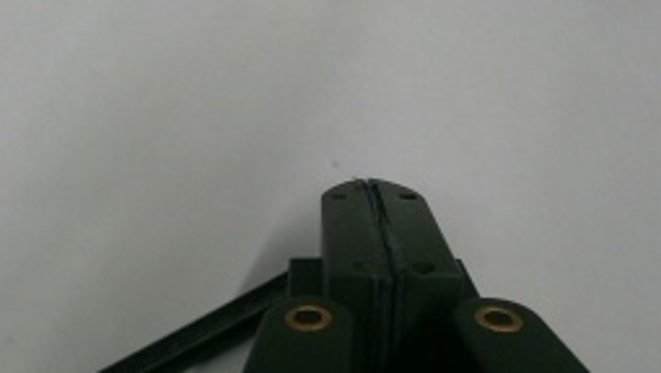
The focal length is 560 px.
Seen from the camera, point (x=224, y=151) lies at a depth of 12.4 cm.
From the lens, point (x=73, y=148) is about 12.2 cm away.
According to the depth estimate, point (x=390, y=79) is 13.5 cm from the camera.
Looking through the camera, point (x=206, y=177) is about 12.1 cm away.
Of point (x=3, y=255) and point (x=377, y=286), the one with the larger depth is point (x=3, y=255).
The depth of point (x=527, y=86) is 13.8 cm.
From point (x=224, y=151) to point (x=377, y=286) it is 6.2 cm.
